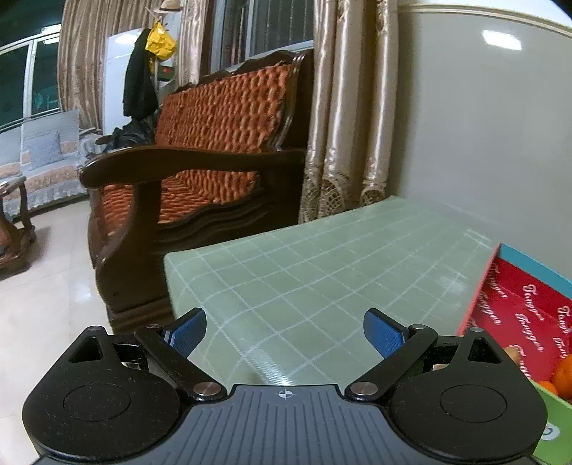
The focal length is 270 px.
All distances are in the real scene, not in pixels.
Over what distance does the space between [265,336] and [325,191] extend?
487 millimetres

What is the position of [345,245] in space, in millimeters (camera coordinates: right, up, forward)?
(78, 2, 352)

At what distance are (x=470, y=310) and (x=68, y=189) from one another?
2559 mm

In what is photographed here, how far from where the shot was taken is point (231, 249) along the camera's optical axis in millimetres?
320

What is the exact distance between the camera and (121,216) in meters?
0.63

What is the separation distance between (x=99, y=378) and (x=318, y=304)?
0.675ft

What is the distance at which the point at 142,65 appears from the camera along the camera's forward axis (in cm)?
148.3

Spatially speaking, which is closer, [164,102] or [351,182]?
[351,182]

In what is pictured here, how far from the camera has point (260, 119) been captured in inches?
29.22

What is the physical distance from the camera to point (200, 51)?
133.0 cm

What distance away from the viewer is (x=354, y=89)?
526 mm

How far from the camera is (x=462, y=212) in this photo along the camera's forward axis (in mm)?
527

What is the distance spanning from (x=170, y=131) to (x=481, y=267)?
1.66m

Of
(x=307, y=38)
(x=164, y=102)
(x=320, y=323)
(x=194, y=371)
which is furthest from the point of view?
(x=164, y=102)

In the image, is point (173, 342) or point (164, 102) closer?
point (173, 342)

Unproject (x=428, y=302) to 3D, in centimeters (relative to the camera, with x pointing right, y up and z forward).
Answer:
(15.0, -5.8, 25.2)

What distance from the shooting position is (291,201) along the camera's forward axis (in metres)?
0.75

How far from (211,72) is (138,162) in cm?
144.6

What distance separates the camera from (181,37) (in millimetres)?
1381

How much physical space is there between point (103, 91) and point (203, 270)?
2.82m

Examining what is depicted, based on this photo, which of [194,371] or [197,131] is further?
[197,131]

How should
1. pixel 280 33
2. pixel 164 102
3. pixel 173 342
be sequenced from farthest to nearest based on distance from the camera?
1. pixel 164 102
2. pixel 280 33
3. pixel 173 342

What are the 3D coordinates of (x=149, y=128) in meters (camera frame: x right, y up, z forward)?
(-1.016, 0.878, 1.665)
